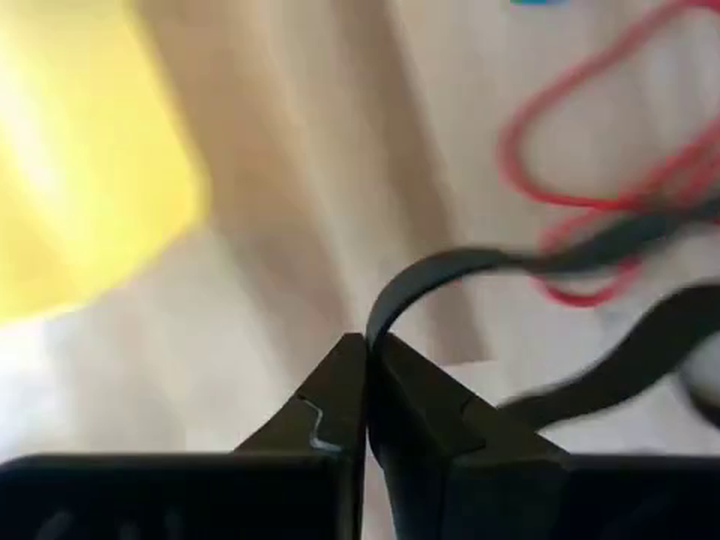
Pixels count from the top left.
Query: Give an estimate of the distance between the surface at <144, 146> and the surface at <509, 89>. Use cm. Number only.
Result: 12.4
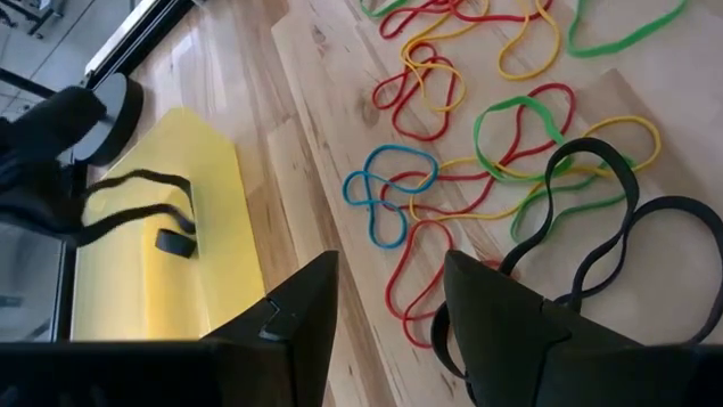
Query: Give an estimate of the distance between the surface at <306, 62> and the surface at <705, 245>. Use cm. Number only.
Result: 33.4
